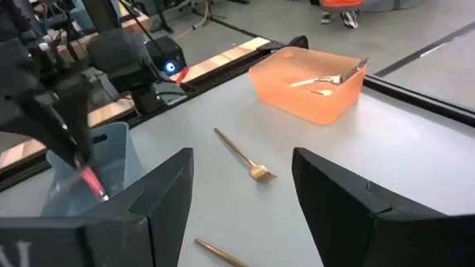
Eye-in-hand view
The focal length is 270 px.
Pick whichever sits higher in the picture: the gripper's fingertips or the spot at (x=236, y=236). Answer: In the picture, the gripper's fingertips appear higher than the spot at (x=236, y=236).
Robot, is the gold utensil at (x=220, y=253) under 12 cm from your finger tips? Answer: no
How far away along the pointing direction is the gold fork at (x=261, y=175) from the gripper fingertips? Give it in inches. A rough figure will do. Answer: Around 10 in to go.
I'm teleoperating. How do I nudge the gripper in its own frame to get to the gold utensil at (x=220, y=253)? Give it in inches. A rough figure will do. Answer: Move 1 in left, 8 in down and 6 in forward.
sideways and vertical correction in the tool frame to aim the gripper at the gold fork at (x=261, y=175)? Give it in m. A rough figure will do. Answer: The sideways and vertical offset from the gripper's axis to the gold fork at (x=261, y=175) is 0.04 m right and 0.17 m down.
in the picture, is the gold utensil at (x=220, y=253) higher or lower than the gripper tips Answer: In the picture, the gold utensil at (x=220, y=253) appears lower than the gripper tips.
